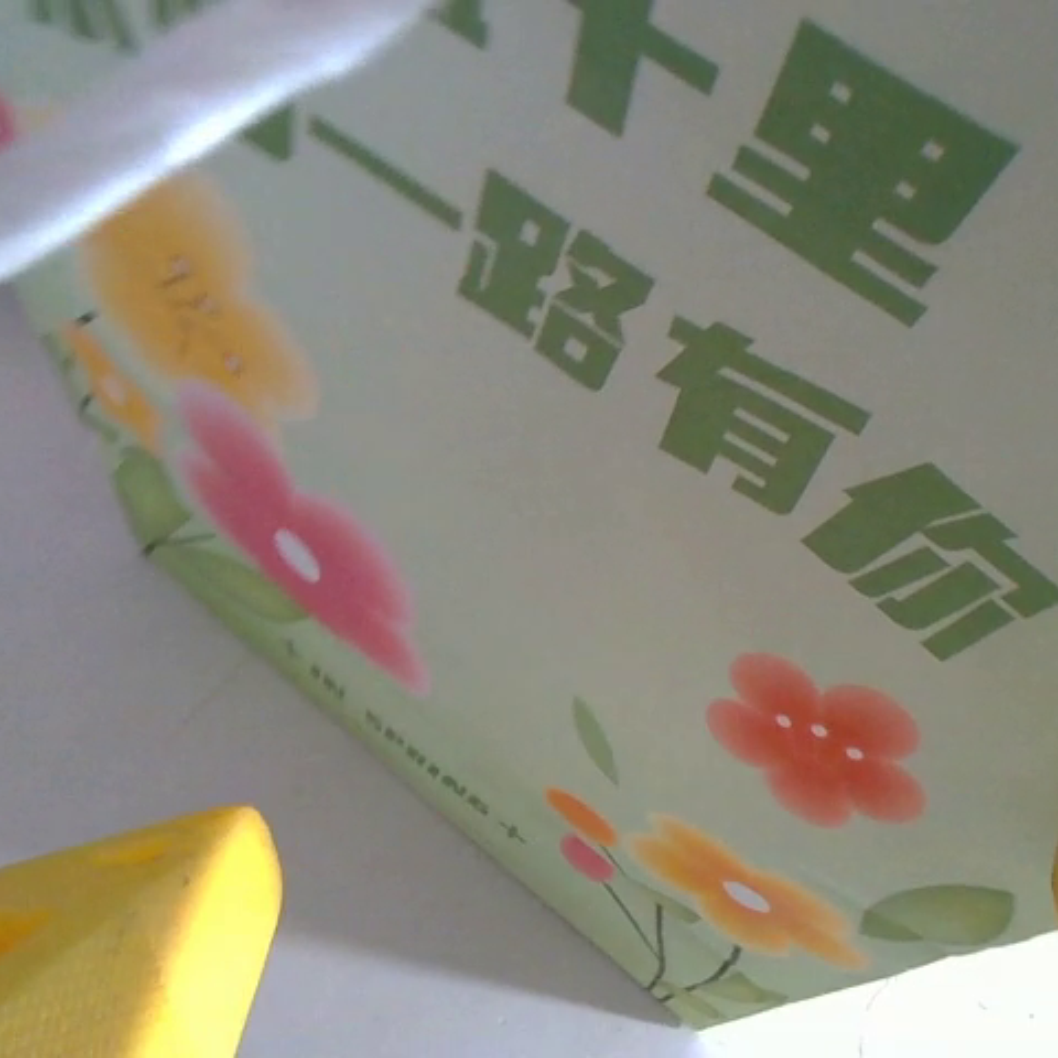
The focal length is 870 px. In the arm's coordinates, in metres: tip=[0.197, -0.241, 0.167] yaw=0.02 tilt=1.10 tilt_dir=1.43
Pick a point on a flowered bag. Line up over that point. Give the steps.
Flowered bag: at (772, 441)
Going straight down, the gripper lands at: (485, 1021)
Offset right in the picture ≈ 0.000 m
Offset up in the picture ≈ 0.026 m
Picture right, in the arm's axes = (cos(yaw), sin(yaw)) = (cos(0.02), sin(0.02)) = (1.000, 0.020)
Picture up, in the arm's axes = (-sin(yaw), cos(yaw)) = (-0.020, 1.000)
Move = offset right * picture right + offset up * picture up = 0.000 * (1.000, 0.020) + 0.026 * (-0.020, 1.000) = (-0.001, 0.026) m
Target = tip + move = (0.197, -0.241) + (-0.001, 0.026) = (0.196, -0.215) m
Distance to move = sqrt((-0.001)^2 + 0.026^2) = 0.026 m
Already lined up (within 0.02 m)? 0.026 >= 0.02, so no
